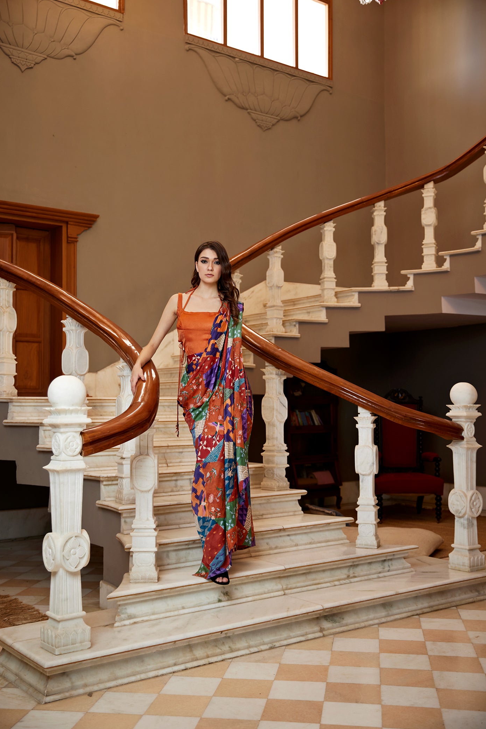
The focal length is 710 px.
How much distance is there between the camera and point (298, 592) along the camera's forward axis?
3.31m

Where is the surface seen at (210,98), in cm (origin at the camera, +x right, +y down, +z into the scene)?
(-32, -258, 691)

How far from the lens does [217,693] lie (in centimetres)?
250

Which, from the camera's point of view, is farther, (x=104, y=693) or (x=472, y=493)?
(x=472, y=493)

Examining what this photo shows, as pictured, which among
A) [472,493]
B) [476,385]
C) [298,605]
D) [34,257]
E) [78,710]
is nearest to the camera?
[78,710]

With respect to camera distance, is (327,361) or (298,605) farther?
(327,361)

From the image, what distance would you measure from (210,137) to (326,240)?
1856 mm

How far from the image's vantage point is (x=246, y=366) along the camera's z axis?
5.41m

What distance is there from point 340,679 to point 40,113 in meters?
4.99

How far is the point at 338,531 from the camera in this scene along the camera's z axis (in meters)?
3.87

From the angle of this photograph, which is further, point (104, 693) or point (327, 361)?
point (327, 361)

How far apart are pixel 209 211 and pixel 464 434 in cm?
379

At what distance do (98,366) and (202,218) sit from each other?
180 centimetres

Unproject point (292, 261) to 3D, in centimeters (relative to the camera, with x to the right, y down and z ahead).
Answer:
(53, -109, 751)

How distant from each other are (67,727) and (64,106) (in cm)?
509

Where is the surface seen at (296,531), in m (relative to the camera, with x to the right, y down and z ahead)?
(0.28, 0.87, 3.71)

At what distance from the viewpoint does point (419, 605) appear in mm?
3460

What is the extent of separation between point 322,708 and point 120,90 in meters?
5.49

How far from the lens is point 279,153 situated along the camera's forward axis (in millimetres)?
7430

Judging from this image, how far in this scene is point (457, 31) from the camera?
7.56m

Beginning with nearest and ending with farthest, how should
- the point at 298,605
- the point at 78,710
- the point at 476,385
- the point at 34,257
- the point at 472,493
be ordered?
the point at 78,710
the point at 298,605
the point at 472,493
the point at 34,257
the point at 476,385

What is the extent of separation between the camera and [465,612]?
11.4ft

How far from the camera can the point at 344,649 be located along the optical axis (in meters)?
2.94
